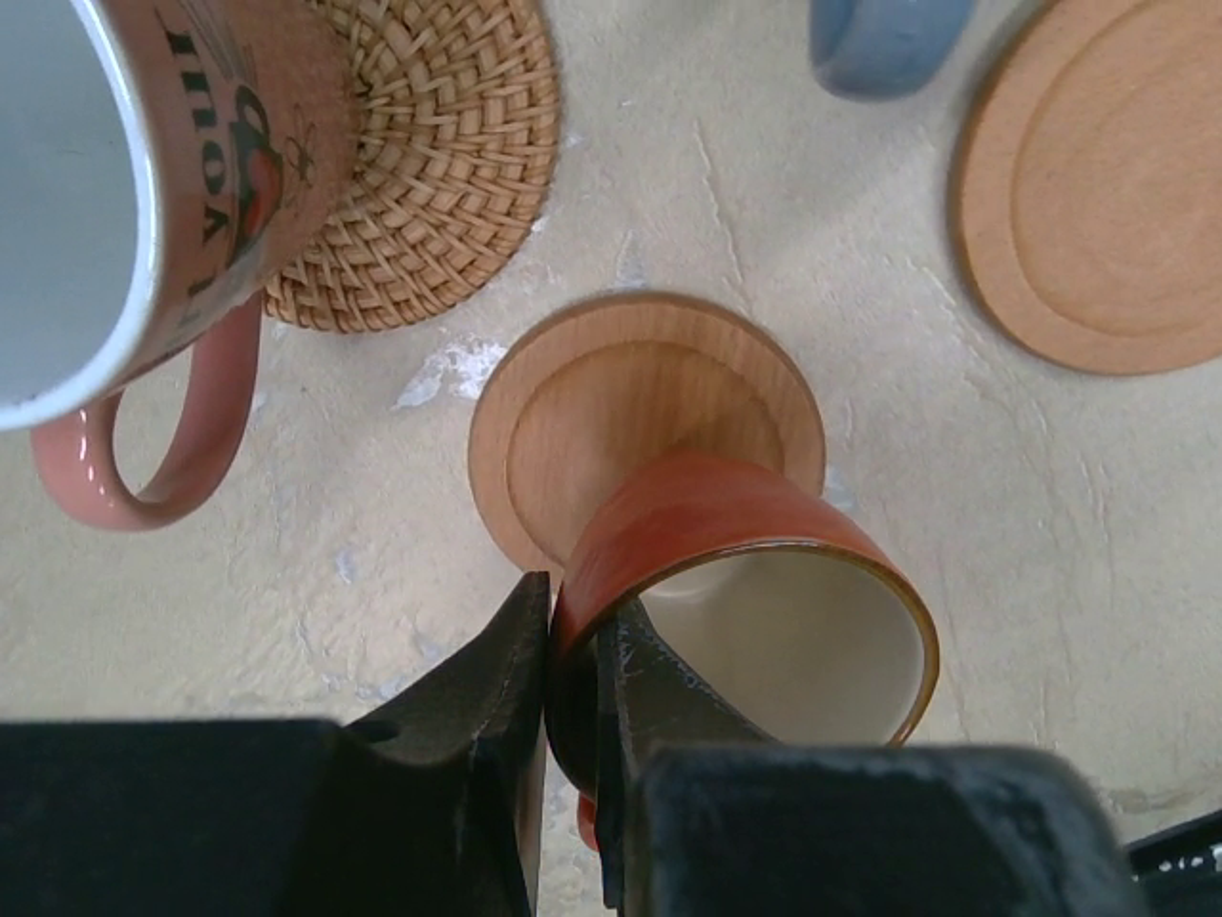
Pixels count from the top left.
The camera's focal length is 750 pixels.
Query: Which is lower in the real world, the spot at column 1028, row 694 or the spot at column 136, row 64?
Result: the spot at column 1028, row 694
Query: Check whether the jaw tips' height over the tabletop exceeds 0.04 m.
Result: yes
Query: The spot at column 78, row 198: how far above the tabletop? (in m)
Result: 0.040 m
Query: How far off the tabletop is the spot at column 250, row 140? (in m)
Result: 0.077 m
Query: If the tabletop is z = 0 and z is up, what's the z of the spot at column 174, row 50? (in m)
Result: 0.088 m
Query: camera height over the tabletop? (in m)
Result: 0.174 m
